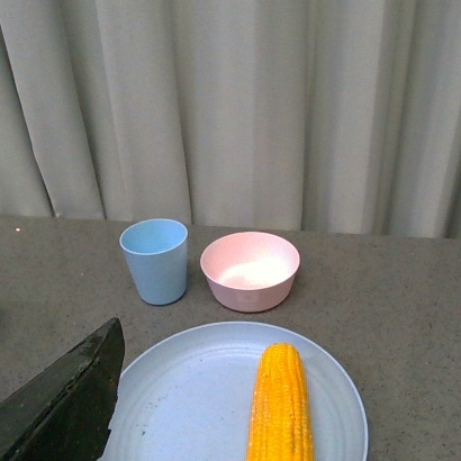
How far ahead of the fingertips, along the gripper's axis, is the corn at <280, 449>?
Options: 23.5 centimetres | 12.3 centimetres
12.3 centimetres
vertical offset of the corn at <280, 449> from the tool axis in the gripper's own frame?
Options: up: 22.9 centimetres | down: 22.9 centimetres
down: 22.9 centimetres
